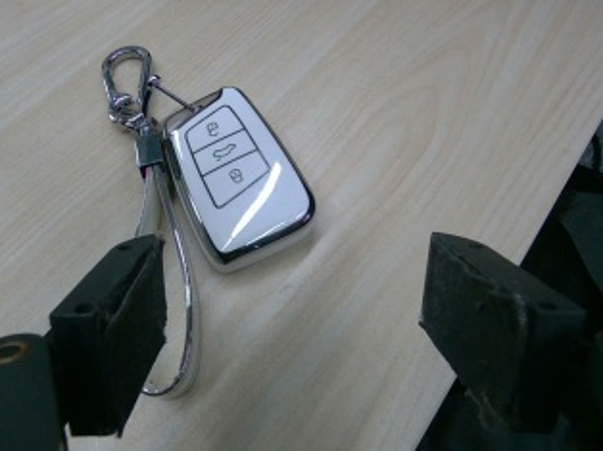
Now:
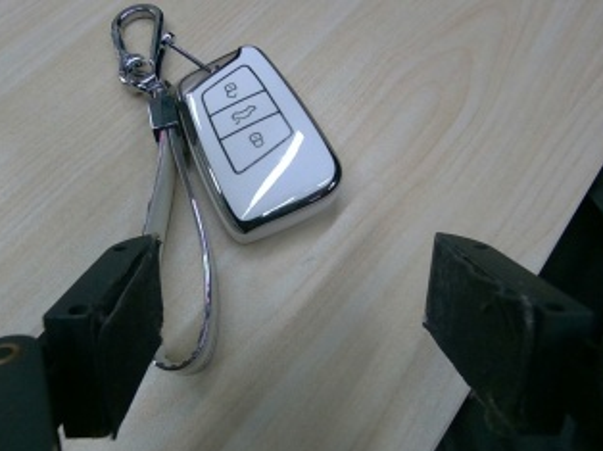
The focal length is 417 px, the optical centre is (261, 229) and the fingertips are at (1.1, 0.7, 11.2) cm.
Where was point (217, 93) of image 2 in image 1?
[200, 131]
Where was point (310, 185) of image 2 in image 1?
[286, 218]
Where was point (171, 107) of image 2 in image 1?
[157, 145]
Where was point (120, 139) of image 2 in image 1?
[108, 174]
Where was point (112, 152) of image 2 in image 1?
[101, 186]
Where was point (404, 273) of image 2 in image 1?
[375, 300]
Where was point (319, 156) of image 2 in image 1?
[295, 191]
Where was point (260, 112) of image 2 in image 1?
[239, 150]
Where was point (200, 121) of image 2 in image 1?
[184, 158]
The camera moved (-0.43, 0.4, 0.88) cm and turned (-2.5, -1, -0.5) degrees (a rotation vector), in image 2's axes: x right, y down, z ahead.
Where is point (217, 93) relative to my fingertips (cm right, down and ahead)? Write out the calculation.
In image 1: (200, 131)
Lens distortion: small, but the parallax is too slight for a reliable depth
Depth ≈ 13.9 cm
Right of the camera = (x − centre x) × depth ÷ focal length = (217 − 261) × 13.9 ÷ 417 = -1.5 cm
Down from the camera = (y − centre y) × depth ÷ focal length = (93 − 229) × 13.9 ÷ 417 = -4.5 cm
From the fingertips = (right, down, depth) − fingertips = (-1.5, -4.5, 13.9) − (1.1, 0.7, 11.2) = (-2.6, -5.2, 2.7) cm
Would closing now pinch that exact spot? no
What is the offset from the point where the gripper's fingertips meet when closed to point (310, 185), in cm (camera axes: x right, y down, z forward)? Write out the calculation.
In image 1: (286, 218)
Lens distortion: small
With the camera's turn undone = (286, 218) rotated by (2.5, 1, 0.5) degrees = (294, 200)
Shift in x = 294 − 310 = -16 px
Pixels from centre = 294 − 261 = 33 px
Depth = (focal length × move right − pixels from centre × move ahead) ÷ shift = (417 × (-0.43) − 33 × 0.88) ÷ (-16) = (-179.31 − 29.04) ÷ (-16) = -208.35 ÷ (-16) = 13.0 cm
Right of the camera = (x − centre x) × depth ÷ focal length = (310 − 261) × 13.0 ÷ 417 = 1.5 cm
Down from the camera = (y − centre y) × depth ÷ focal length = (185 − 229) × 13.0 ÷ 417 = -1.4 cm
From the fingertips = (right, down, depth) − fingertips = (1.5, -1.4, 13.0) − (1.1, 0.7, 11.2) = (0.4, -2.1, 1.8) cm
Would closing now pinch that exact spot? no
